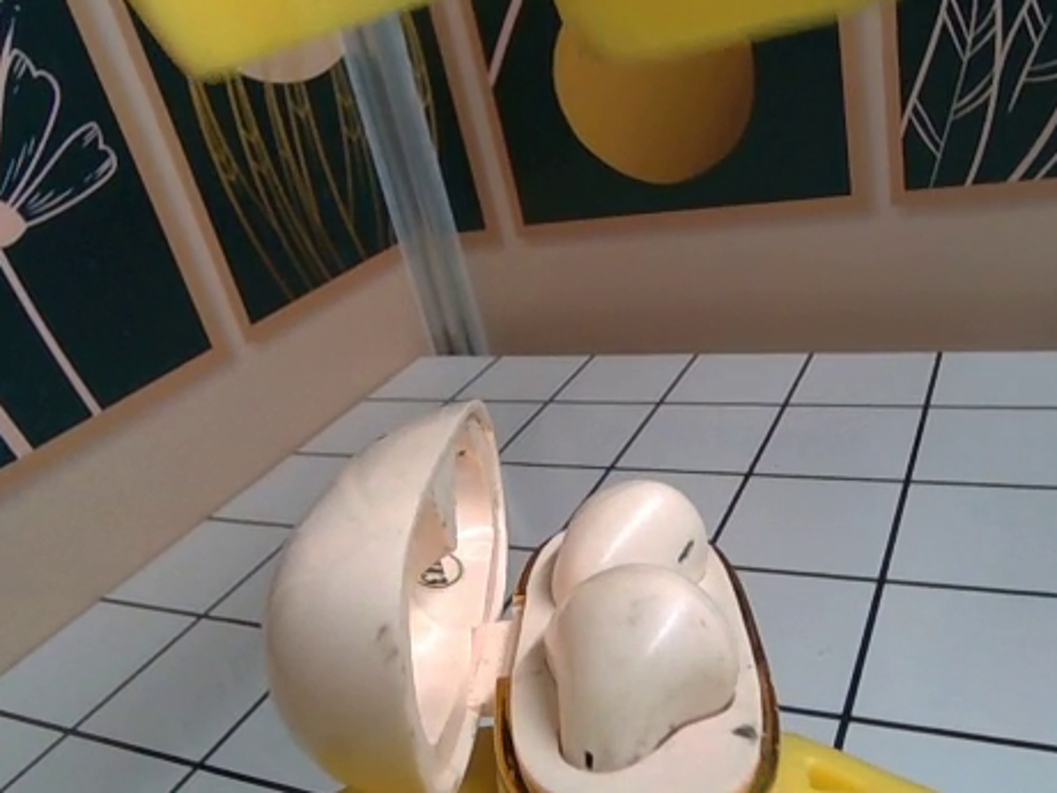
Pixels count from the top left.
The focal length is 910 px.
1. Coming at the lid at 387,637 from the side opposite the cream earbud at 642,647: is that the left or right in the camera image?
left
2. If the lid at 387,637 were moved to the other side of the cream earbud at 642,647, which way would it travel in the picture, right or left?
right
